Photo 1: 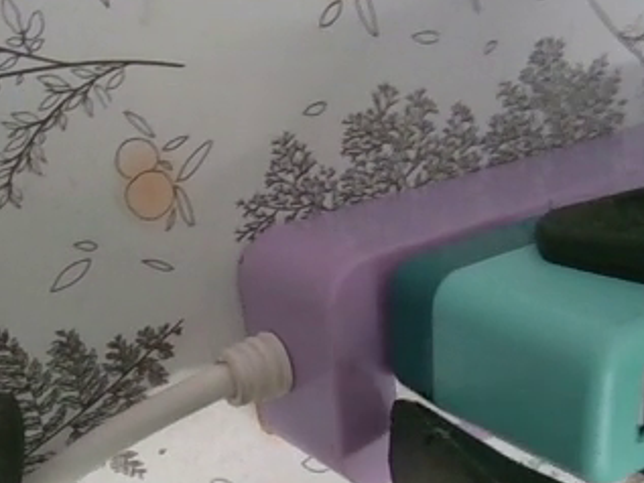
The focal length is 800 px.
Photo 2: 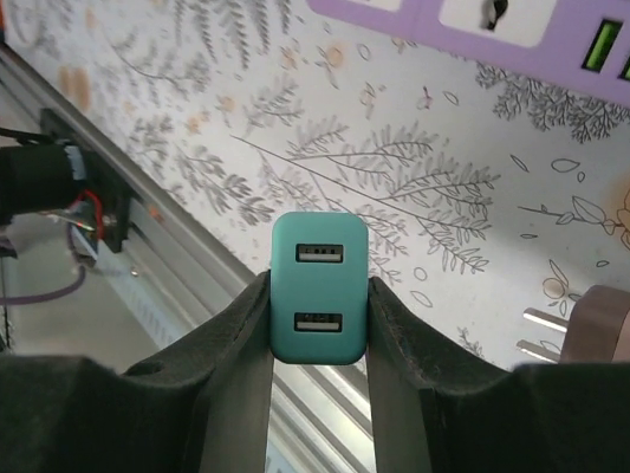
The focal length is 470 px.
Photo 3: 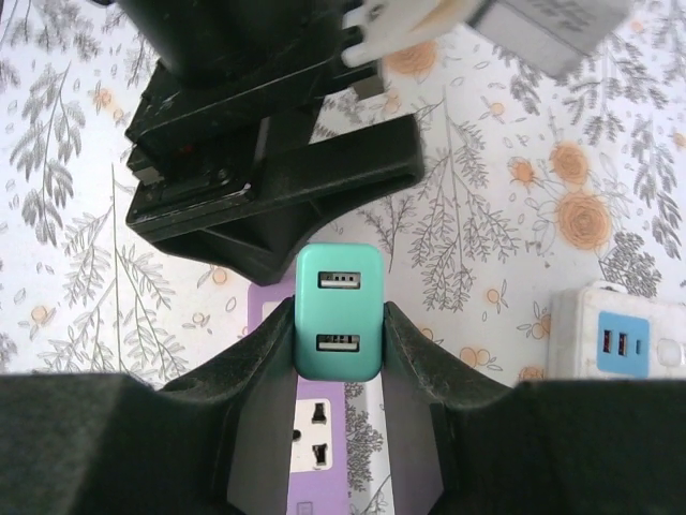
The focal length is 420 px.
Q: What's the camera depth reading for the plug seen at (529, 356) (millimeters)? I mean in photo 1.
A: 121 mm
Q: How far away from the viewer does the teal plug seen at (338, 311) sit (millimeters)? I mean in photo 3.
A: 120 mm
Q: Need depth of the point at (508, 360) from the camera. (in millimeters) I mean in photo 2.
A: 182 mm
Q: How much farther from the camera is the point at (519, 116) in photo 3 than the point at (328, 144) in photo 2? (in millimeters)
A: 71 mm
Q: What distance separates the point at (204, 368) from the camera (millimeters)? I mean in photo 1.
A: 166 mm
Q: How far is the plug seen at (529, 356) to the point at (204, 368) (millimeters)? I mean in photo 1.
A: 72 mm
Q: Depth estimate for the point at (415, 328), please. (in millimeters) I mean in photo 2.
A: 97 mm
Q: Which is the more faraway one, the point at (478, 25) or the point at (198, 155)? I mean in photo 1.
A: the point at (478, 25)
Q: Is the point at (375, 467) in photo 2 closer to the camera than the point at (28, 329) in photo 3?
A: yep
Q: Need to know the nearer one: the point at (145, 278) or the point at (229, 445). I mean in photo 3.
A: the point at (229, 445)
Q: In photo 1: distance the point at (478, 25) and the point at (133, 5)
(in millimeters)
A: 85 mm
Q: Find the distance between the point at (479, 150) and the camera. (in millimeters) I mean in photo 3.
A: 288 mm
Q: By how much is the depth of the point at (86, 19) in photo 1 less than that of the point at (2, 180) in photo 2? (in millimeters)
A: 250 mm
